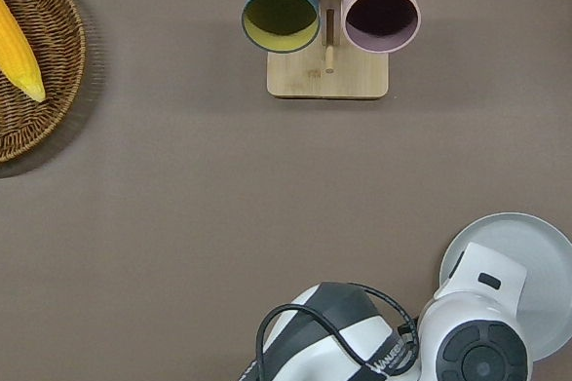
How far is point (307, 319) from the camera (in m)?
0.532
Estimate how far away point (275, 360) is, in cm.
50.7
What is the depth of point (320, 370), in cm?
52.4
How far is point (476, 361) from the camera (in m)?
0.489
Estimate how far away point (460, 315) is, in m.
0.511
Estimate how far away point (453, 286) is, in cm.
63.5
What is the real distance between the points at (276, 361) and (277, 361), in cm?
0.1
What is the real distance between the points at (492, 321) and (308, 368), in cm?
14.5
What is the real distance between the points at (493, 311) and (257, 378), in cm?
18.4
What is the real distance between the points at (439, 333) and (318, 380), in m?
0.103
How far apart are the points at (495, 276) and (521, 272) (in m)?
0.027
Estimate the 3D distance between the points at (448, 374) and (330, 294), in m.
0.116
